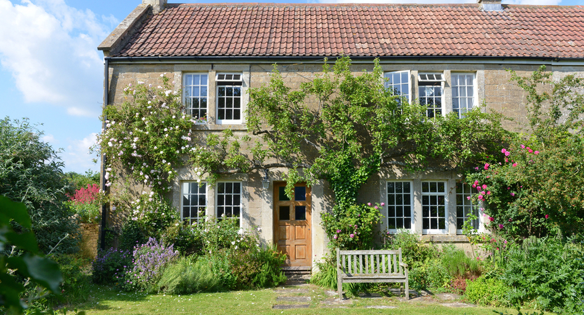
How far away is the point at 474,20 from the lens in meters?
12.2

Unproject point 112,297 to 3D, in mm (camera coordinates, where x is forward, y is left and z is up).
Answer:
(7902, 3762, -2923)

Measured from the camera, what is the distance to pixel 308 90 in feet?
32.9

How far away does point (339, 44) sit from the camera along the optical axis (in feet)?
36.2

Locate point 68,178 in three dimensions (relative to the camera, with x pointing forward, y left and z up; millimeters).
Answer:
(8414, 4981, -460)

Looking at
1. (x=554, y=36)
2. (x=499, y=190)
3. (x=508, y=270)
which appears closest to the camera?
(x=508, y=270)

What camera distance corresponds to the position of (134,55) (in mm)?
10516

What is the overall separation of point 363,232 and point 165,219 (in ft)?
16.7

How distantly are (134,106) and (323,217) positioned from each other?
593 cm

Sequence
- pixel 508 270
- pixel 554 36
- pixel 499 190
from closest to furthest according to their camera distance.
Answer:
pixel 508 270, pixel 499 190, pixel 554 36

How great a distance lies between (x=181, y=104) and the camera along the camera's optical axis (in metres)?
10.5

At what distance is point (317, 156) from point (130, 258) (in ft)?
17.5

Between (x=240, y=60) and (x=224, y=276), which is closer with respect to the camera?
(x=224, y=276)

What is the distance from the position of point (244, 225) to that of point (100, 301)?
3.77 metres

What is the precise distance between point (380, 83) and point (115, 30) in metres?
7.79

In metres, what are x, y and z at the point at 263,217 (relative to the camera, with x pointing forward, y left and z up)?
(10.14, 0.77, -1.61)

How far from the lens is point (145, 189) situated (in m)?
10.2

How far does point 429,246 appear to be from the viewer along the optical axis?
32.1ft

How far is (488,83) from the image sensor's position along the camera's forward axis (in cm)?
1055

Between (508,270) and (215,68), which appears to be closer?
(508,270)

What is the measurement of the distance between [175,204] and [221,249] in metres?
1.86

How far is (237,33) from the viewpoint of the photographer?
1165 centimetres

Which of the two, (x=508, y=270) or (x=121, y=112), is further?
(x=121, y=112)
